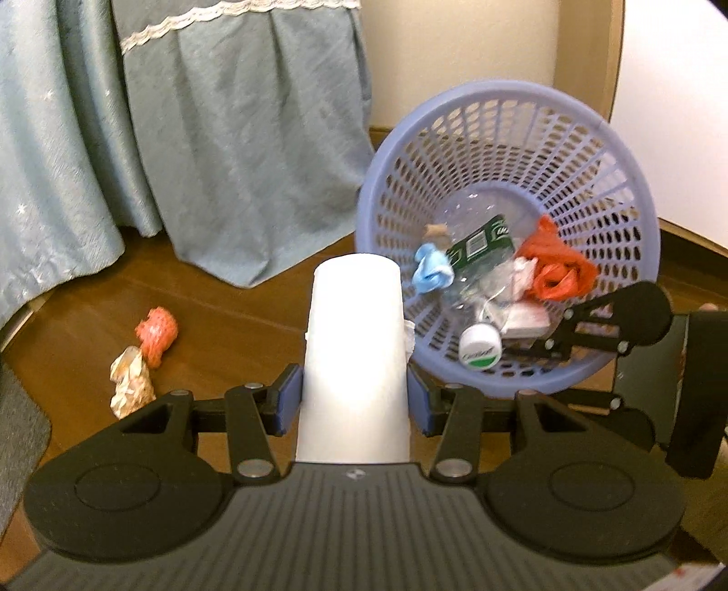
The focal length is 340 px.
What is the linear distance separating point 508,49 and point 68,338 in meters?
0.962

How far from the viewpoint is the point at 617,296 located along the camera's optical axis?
191 millimetres

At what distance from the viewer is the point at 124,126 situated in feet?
1.235

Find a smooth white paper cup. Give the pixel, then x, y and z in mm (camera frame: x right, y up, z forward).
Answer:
[355,359], at (-2, -25, 127)

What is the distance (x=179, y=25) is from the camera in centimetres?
24.1

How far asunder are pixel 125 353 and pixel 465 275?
1.159 ft

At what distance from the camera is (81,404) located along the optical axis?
1.021 ft

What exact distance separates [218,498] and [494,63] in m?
0.777

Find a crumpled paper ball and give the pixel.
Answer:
[130,380]

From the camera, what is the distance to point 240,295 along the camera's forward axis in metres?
0.445

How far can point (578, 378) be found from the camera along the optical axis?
0.213 m

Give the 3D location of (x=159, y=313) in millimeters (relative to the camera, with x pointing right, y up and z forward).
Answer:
(-241, -25, 362)

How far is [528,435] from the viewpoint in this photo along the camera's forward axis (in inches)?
2.70

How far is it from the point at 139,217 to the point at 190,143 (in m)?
0.211

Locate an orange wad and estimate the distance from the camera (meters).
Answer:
[157, 334], 0.350 meters

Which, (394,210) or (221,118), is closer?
(394,210)

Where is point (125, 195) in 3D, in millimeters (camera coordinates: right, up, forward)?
(-386, 160, 450)

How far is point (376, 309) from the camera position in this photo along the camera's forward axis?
141 mm

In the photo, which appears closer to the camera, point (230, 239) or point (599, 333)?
point (599, 333)

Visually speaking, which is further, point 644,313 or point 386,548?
point 644,313
